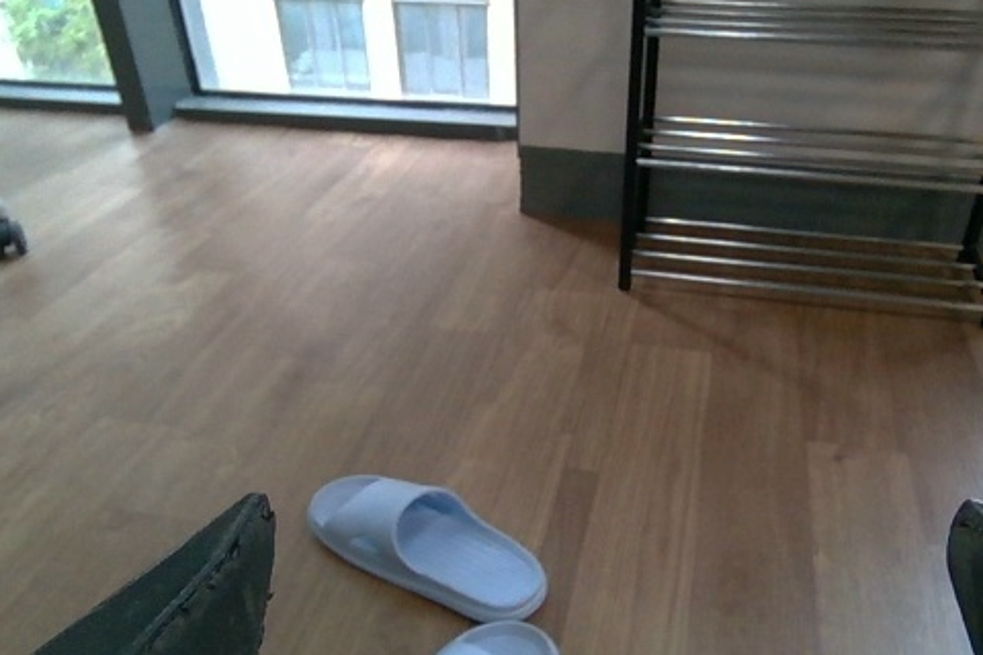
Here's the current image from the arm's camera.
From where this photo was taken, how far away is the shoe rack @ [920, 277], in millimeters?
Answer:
1199 mm
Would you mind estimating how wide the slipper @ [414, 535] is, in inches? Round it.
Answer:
4 in
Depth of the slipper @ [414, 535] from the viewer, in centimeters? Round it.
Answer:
73 cm
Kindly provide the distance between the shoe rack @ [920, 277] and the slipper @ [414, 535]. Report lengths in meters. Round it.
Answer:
0.86 m
